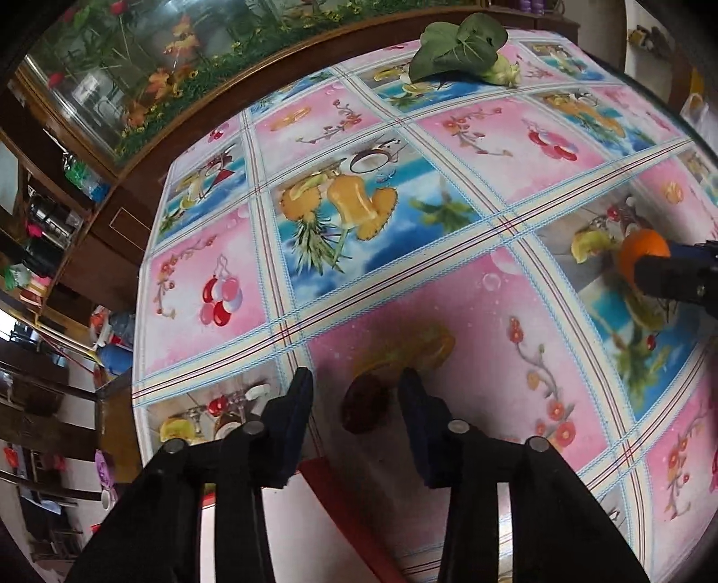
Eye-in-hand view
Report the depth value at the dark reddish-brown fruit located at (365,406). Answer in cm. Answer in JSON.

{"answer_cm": 11.7}

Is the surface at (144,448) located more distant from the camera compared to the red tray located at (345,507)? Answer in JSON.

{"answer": true}

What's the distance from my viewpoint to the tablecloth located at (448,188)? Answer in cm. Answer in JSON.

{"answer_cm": 16.5}

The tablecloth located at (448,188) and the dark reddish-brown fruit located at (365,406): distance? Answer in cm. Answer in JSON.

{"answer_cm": 14.3}

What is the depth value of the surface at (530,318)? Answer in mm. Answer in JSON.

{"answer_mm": 119}

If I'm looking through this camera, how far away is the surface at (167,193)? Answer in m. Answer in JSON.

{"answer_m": 0.295}

